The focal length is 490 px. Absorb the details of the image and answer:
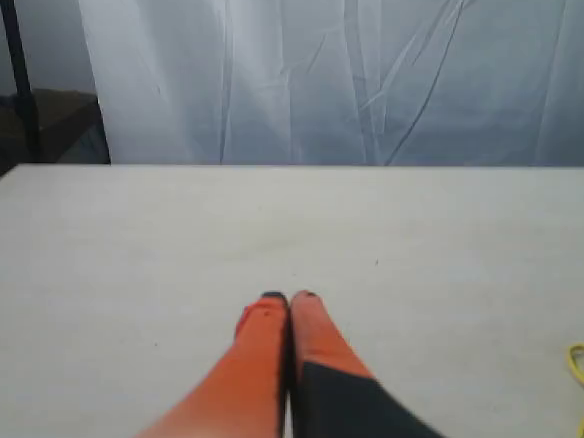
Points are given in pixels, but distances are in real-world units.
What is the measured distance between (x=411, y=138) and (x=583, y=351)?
0.488 metres

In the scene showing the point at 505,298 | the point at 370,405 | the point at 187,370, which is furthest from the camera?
the point at 505,298

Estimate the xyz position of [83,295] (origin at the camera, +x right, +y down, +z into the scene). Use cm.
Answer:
(-19.0, 6.9, 45.2)

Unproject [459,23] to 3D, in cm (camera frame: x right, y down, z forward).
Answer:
(24.6, -28.8, 72.0)

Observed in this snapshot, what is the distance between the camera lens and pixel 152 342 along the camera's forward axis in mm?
400

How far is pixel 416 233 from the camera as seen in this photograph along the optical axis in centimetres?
53.8

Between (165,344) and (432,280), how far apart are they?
244 millimetres

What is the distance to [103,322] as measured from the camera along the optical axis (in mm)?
422

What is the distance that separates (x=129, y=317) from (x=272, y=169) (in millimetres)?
332

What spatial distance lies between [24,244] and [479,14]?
67.1 cm

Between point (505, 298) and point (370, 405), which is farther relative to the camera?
point (505, 298)

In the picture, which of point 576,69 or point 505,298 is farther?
point 576,69

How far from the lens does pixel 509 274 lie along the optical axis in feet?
1.544

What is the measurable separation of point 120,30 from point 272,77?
0.773 feet

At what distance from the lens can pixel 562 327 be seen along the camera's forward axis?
40.7 cm

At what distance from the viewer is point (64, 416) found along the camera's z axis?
0.341 metres

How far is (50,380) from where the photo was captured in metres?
0.369

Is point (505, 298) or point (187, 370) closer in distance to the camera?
point (187, 370)

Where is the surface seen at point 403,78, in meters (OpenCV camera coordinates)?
(0.174, -0.220, 0.764)

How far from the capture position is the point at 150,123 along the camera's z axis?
79.5 centimetres

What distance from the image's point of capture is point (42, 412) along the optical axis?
13.57 inches

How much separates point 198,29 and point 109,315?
473mm

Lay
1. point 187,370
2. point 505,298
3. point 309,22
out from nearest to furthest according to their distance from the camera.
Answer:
1. point 187,370
2. point 505,298
3. point 309,22
